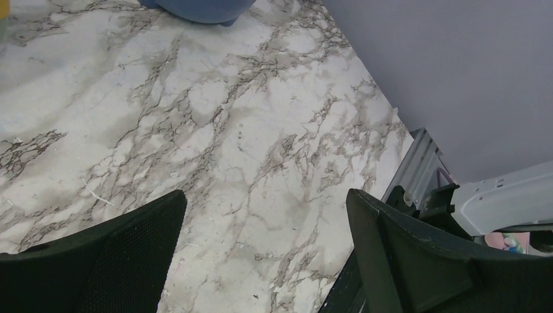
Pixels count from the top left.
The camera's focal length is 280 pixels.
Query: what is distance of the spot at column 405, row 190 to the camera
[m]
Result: 0.600 meters.
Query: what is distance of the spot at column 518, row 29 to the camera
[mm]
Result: 494 millimeters.
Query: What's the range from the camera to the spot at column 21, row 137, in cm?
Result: 26.9 centimeters.
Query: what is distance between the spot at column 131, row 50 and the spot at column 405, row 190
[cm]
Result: 55.7 centimeters.
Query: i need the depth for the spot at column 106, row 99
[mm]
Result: 321 millimeters.
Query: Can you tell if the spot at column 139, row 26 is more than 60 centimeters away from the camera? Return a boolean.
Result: False
